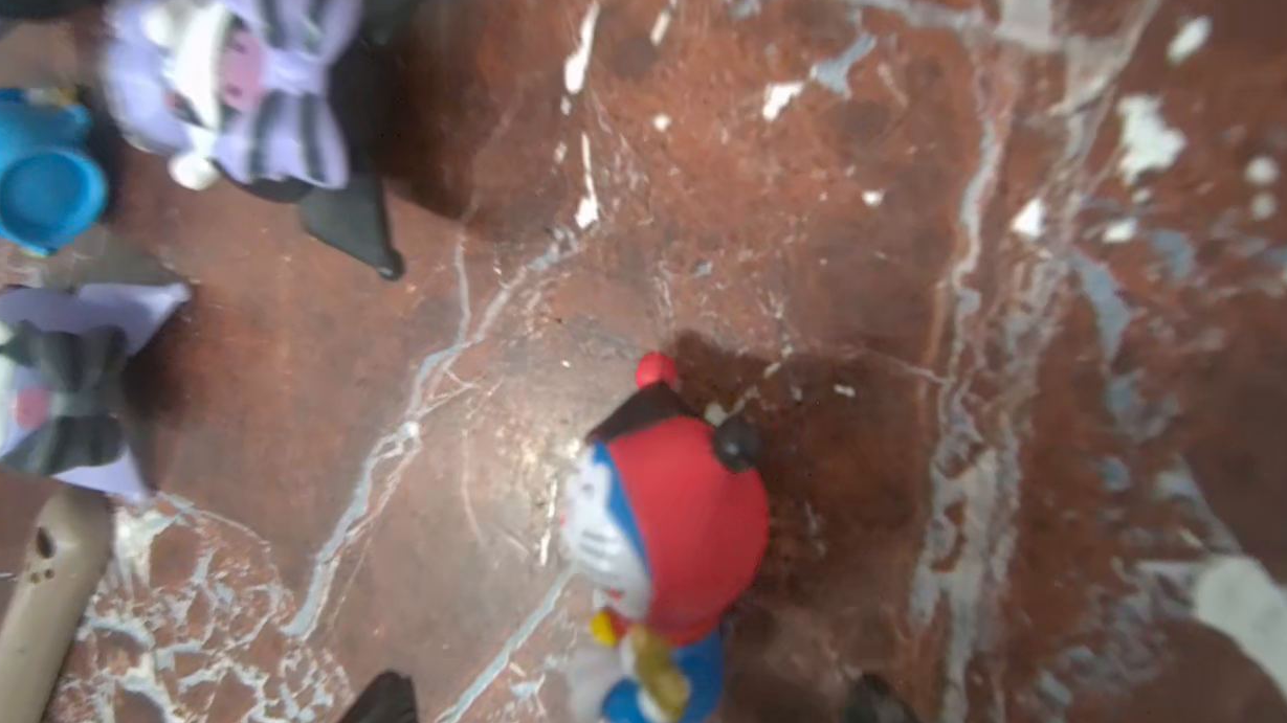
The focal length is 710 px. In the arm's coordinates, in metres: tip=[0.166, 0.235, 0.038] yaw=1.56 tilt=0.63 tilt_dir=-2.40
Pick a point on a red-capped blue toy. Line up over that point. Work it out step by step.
Red-capped blue toy: pixel (668, 503)
Spot straight below the gripper: (626, 686)
Gap right in the picture: about 0.008 m
Gap up in the picture: about 0.026 m
Picture right, in the arm's axes = (cos(yaw), sin(yaw)) = (cos(1.56), sin(1.56)) = (0.011, 1.000)
Picture up, in the arm's axes = (-sin(yaw), cos(yaw)) = (-1.000, 0.011)
Move = gap right * picture right + gap up * picture up = 0.008 * (0.011, 1.000) + 0.026 * (-1.000, 0.011) = (-0.026, 0.008) m
Target = tip + move = (0.166, 0.235) + (-0.026, 0.008) = (0.140, 0.243) m
Length of the move = sqrt((-0.026)^2 + 0.008^2) = 0.027 m
Lined up to begin with (within 0.02 m)? 0.027 >= 0.02, so no
